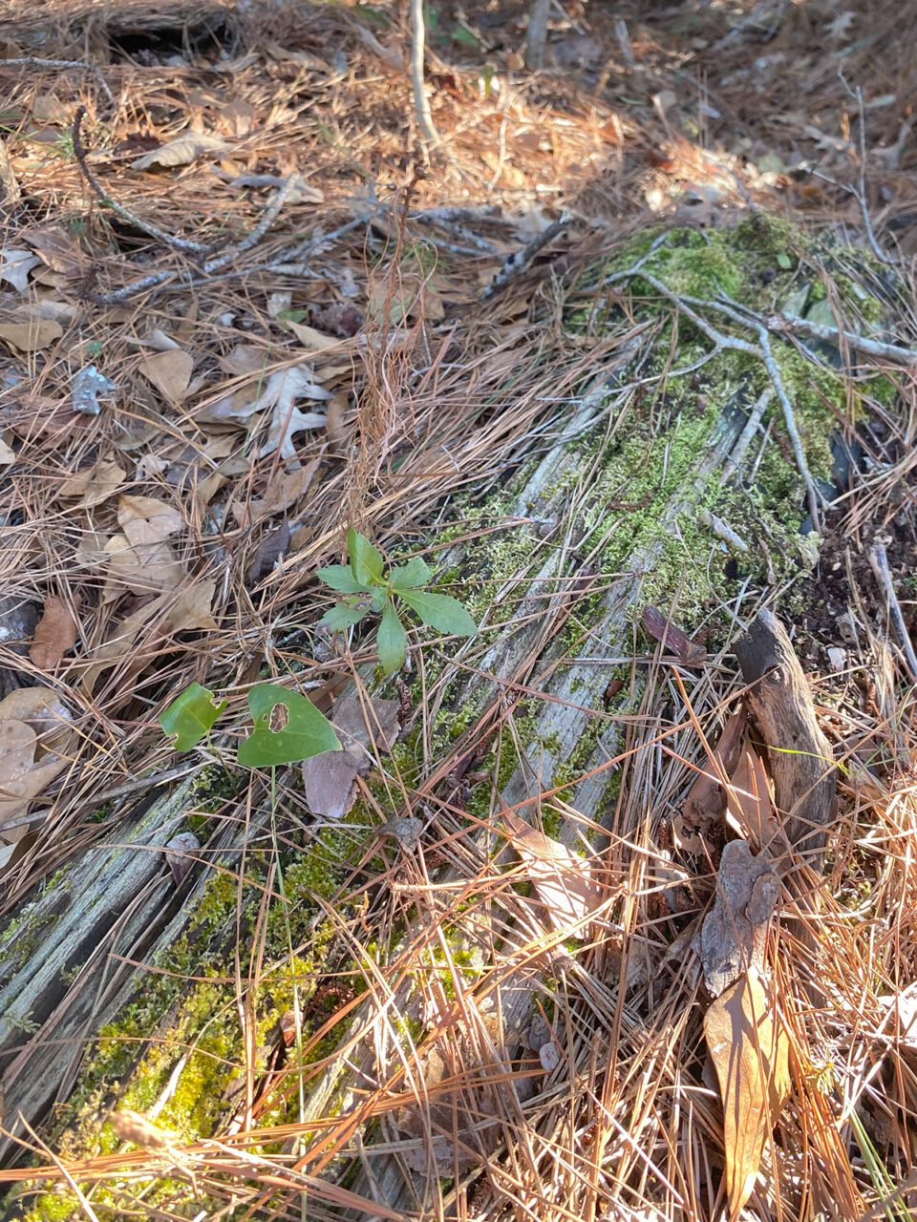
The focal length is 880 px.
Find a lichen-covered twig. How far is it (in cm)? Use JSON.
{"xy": [276, 264], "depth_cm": 88.1}
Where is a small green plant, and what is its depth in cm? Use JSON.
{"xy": [263, 734], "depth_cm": 53.4}
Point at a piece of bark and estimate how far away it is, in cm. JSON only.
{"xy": [789, 736], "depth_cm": 61.0}
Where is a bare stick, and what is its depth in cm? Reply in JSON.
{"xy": [762, 357], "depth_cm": 81.5}
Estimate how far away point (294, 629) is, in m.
0.654
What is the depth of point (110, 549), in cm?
69.7
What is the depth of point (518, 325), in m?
0.854
